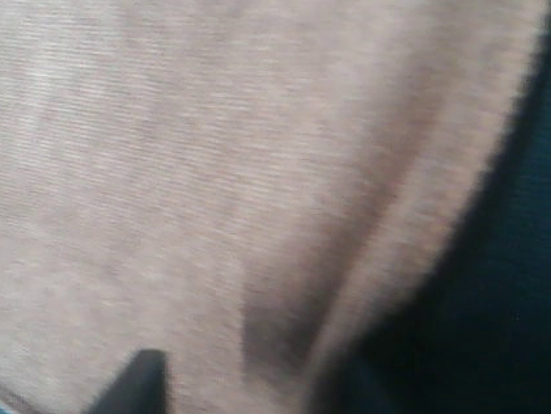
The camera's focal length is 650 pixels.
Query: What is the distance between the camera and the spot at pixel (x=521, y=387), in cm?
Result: 10.8
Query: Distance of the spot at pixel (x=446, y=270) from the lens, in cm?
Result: 11.1
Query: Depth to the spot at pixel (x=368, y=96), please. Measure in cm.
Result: 12.3
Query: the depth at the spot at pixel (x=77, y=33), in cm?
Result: 17.2
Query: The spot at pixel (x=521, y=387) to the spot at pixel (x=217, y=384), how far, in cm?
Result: 7.2
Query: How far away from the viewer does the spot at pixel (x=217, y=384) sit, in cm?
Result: 15.4
